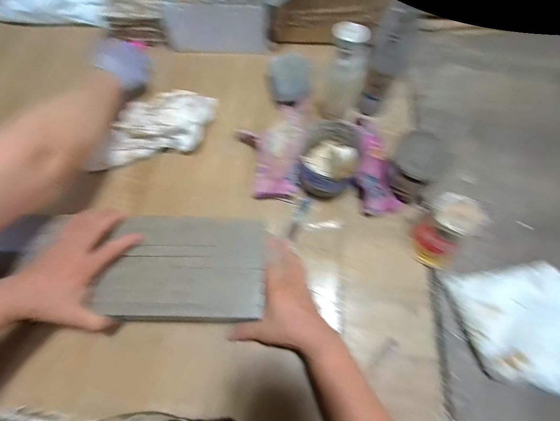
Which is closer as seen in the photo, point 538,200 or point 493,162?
point 538,200

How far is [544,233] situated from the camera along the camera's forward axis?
447mm

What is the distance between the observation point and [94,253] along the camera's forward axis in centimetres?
36.1

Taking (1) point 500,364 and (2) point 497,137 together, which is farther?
(2) point 497,137

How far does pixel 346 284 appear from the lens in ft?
1.37

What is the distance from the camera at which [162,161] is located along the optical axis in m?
0.52

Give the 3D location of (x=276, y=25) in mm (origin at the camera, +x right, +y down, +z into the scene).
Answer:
(-8, -400, 603)

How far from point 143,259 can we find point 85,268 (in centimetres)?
6.7

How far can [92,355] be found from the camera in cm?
39.6

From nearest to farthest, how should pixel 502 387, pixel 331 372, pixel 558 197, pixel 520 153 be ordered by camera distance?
pixel 331 372, pixel 502 387, pixel 558 197, pixel 520 153

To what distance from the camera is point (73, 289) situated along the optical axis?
347 millimetres

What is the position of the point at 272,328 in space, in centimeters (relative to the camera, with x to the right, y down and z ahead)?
(-1.0, 14.8, 35.1)

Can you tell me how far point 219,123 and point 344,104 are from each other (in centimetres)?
25.0

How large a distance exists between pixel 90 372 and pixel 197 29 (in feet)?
2.09

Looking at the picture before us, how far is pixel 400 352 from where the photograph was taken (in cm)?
38.0

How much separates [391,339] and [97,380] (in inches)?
16.04

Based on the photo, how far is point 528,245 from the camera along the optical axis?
1.462ft

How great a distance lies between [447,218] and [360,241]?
127mm

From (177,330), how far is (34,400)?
19.9cm

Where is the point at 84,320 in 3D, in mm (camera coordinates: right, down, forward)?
(-243, 137, 348)

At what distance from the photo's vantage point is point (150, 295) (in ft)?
1.18

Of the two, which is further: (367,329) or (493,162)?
(493,162)

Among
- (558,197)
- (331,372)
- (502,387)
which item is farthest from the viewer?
(558,197)
